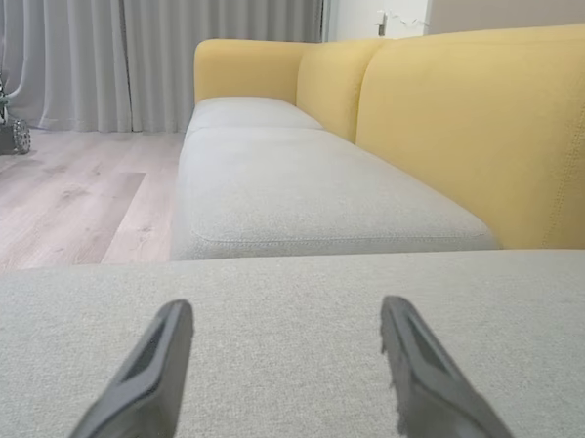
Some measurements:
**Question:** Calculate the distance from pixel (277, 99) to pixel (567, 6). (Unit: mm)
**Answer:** Roughly 2017 mm in a straight line.

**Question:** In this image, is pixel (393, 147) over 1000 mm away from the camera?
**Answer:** yes

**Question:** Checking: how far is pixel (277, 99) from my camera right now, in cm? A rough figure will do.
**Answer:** 309 cm.

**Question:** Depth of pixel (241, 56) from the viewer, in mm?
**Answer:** I'd estimate 3031 mm.

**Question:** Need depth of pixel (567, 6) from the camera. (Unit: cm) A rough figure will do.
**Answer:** The camera is 124 cm from pixel (567, 6).

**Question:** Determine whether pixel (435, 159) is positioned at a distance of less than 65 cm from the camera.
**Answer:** no

